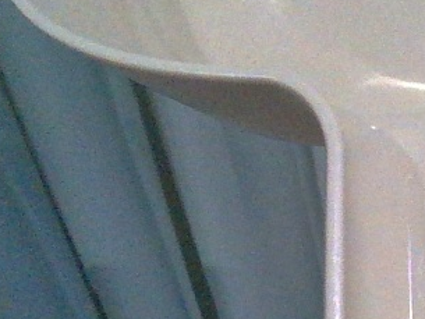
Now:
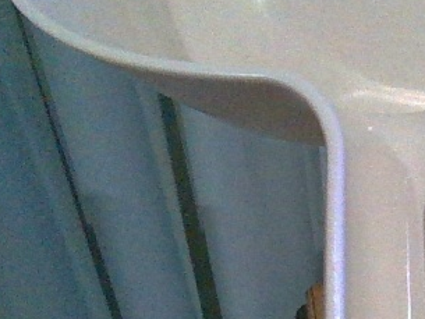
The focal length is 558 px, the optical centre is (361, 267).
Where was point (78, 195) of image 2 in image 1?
[82, 266]
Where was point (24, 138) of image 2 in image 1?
[24, 215]
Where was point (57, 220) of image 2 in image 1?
[64, 291]
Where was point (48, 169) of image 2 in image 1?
[50, 242]
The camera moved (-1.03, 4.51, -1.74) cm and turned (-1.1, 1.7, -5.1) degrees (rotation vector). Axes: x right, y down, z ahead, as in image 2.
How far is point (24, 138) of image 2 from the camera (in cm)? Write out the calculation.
Same point in image 1: (24, 215)
Lens distortion: too large to triangulate
Estimated depth: about 68.7 cm
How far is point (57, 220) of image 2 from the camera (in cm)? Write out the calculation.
Same point in image 1: (64, 291)
Lens distortion: small
Corrected for the turn = (64, 291) rotated by (1.1, -1.7, 5.1) degrees = (42, 253)
Parallax in y = 253 - 220 = 33 px
Pixels from centre = 253 - 267 = -14 px
Depth = (focal length * move down - pixels from centre * move ahead) / parallax = (558 * 4.51 - (-14) * (-1.74)) / 33 = (2516.58 - 24.36) / 33 = 2492.22 / 33 = 75.5 cm
